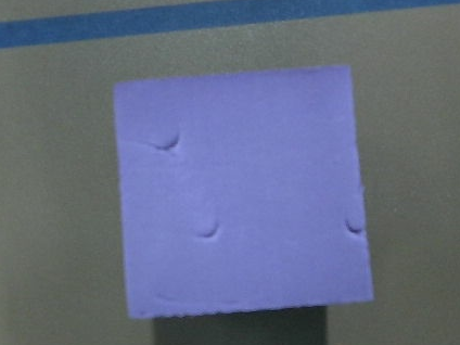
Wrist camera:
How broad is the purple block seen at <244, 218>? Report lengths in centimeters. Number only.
6.0
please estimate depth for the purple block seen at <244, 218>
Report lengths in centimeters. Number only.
12.5
